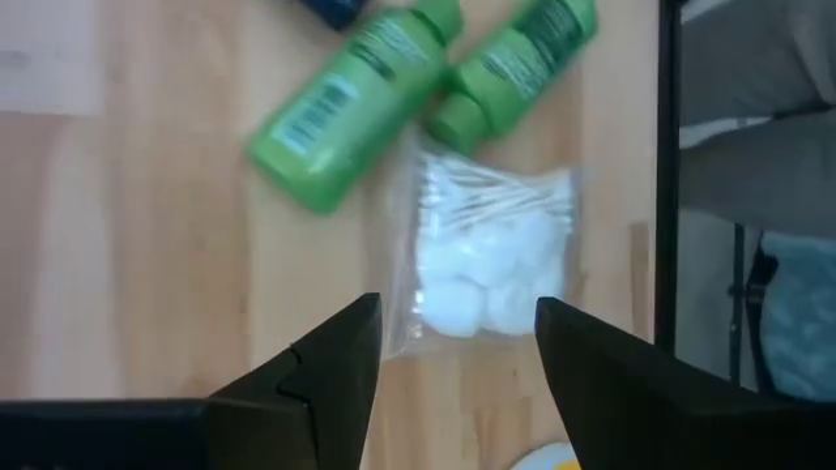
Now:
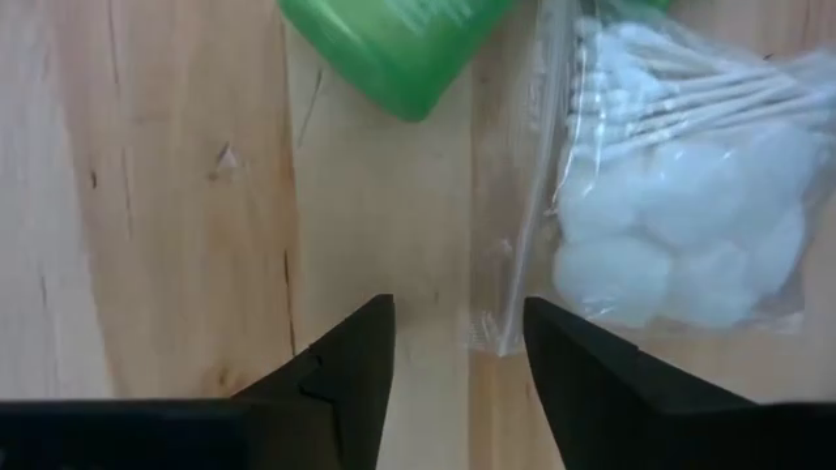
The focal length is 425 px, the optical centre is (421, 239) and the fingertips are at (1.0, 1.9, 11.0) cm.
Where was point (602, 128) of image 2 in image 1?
[437, 216]
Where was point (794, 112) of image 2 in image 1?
[546, 205]
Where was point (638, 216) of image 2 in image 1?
[462, 268]
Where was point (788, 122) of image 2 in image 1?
[542, 210]
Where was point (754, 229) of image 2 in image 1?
[529, 272]
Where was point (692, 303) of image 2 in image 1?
[500, 320]
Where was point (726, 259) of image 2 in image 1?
[516, 291]
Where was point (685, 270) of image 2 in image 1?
[493, 300]
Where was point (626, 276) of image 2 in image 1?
[458, 304]
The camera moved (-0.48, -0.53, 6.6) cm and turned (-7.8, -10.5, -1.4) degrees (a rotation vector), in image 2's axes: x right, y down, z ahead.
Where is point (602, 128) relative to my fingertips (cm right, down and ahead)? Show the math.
Match in image 1: (437, 216)
Lens distortion: small
Without the rotation = (437, 216) rotated by (7.8, 10.5, 1.4) degrees = (519, 157)
Shift in x = 519 - 602 = -83 px
Pixels from centre = 519 - 421 = 98 px
Depth = (focal length * move right - pixels from centre * move ahead) / shift = (425 * (-0.48) - 98 * 6.6) / (-83) = (-204 - 646.8) / (-83) = -850.8 / (-83) = 10.3 cm
Right of the camera = (x - centre x) * depth / focal length = (602 - 421) * 10.3 / 425 = 4.4 cm
Down from the camera = (y - centre y) * depth / focal length = (128 - 239) * 10.3 / 425 = -2.7 cm
Offset = (right, down, depth) - fingertips = (4.4, -2.7, 10.3) - (1.0, 1.9, 11.0) = (3.4, -4.6, -0.7) cm
Is that point where the fingertips would close? no
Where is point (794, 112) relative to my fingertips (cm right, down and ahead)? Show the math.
Match in image 1: (546, 205)
Lens distortion: small
Without the rotation = (546, 205) rotated by (7.8, 10.5, 1.4) degrees = (642, 145)
Shift in x = 642 - 794 = -152 px
Pixels from centre = 642 - 421 = 221 px
Depth = (focal length * move right - pixels from centre * move ahead) / shift = (425 * (-0.48) - 221 * 6.6) / (-152) = (-204 - 1458.6) / (-152) = -1662.6 / (-152) = 10.9 cm
Right of the camera = (x - centre x) * depth / focal length = (794 - 421) * 10.9 / 425 = 9.6 cm
Down from the camera = (y - centre y) * depth / focal length = (112 - 239) * 10.9 / 425 = -3.3 cm
Offset = (right, down, depth) - fingertips = (9.6, -3.3, 10.9) - (1.0, 1.9, 11.0) = (8.6, -5.2, -0.1) cm
Is that point where the fingertips would close? no
